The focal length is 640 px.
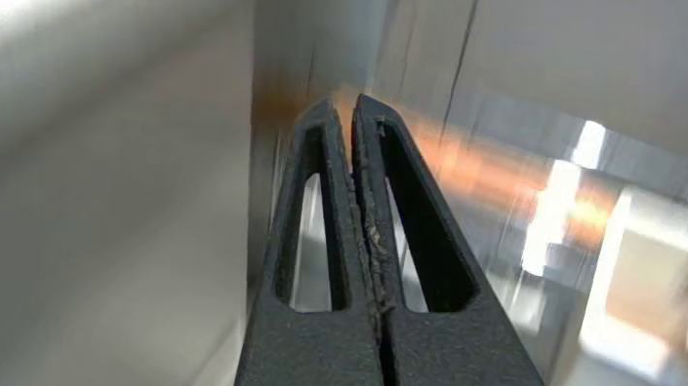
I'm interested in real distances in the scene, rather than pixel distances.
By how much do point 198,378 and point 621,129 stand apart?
1.694 feet

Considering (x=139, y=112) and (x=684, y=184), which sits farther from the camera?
(x=684, y=184)

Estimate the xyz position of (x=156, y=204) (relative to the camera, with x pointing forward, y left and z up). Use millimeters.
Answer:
(375, 115, -7)

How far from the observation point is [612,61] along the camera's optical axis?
67.3cm

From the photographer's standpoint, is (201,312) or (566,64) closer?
(201,312)

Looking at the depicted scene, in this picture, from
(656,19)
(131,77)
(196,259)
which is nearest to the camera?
(131,77)

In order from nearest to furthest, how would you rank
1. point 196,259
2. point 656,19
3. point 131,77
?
1. point 131,77
2. point 196,259
3. point 656,19

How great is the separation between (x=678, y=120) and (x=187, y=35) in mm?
556

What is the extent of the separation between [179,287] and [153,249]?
6.2 centimetres

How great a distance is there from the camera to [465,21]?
0.716 meters

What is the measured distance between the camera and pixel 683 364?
455 millimetres

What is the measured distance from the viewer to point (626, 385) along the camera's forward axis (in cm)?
48.8

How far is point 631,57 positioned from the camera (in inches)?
26.07

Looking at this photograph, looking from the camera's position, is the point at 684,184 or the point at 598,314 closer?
the point at 598,314

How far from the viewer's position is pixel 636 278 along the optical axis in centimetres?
51.4

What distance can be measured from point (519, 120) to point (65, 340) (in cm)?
57.7

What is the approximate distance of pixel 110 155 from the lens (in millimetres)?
315

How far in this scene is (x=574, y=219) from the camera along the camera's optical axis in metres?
0.562

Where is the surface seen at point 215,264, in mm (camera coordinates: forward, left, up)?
(491, 103, -55)

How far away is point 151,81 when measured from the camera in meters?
0.323

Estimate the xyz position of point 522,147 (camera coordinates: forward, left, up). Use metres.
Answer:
(0.783, -0.212, 0.056)

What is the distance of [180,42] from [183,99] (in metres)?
0.039

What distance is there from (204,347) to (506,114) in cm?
44.5
